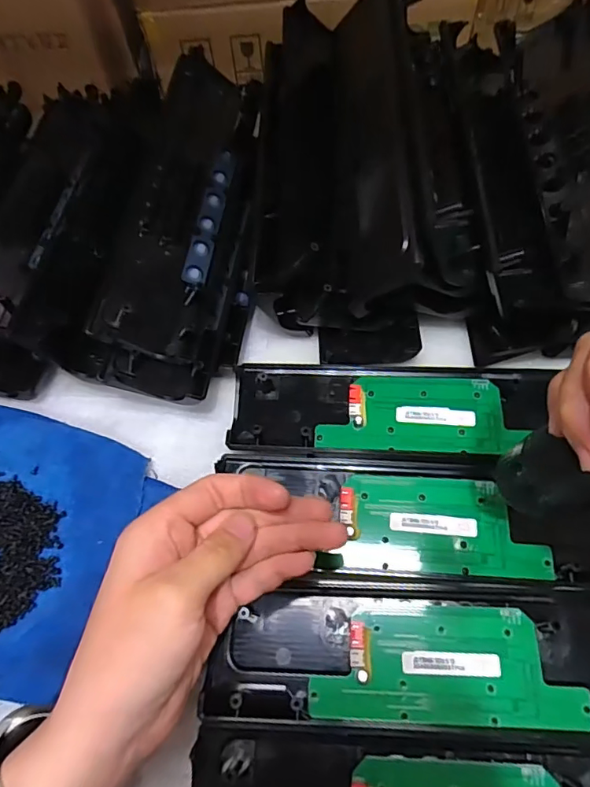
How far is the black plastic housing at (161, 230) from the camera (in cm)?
38.1
